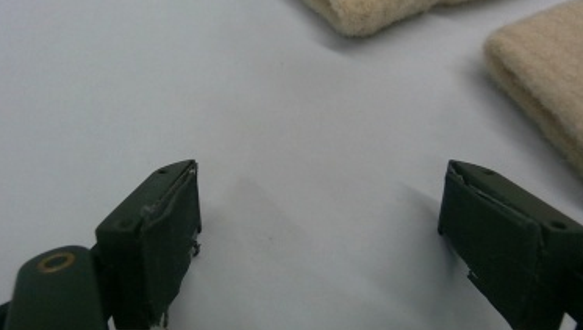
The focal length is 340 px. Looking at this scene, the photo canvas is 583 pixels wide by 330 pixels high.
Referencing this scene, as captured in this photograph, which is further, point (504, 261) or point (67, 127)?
point (67, 127)

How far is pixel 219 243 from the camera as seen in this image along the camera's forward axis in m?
0.104

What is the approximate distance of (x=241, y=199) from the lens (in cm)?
11.1

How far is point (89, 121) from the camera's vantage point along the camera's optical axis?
126mm

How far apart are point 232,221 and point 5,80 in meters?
0.112

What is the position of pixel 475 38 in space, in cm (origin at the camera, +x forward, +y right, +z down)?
(15.0, 8.2, -5.6)

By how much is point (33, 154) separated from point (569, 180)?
0.189 m

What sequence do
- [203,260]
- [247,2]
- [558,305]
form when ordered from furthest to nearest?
1. [247,2]
2. [203,260]
3. [558,305]

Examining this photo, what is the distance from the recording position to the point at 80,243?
10.5 centimetres

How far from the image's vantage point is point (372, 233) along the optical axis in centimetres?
10.7

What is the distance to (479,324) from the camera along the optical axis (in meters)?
0.096

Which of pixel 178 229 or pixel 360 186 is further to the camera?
pixel 360 186

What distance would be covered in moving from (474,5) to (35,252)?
0.203 metres

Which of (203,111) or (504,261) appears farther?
(203,111)

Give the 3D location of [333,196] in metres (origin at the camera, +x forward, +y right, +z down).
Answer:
(0.113, 0.014, 0.010)

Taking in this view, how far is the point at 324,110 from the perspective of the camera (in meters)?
0.129

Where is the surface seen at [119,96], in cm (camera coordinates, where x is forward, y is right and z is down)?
(13.2, -6.7, -2.7)

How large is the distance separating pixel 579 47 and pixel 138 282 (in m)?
0.159

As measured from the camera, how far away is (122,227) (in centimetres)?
6.1

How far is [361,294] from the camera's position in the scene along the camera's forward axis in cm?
9.9

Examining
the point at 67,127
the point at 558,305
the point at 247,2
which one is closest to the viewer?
the point at 558,305

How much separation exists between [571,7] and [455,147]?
7.8cm
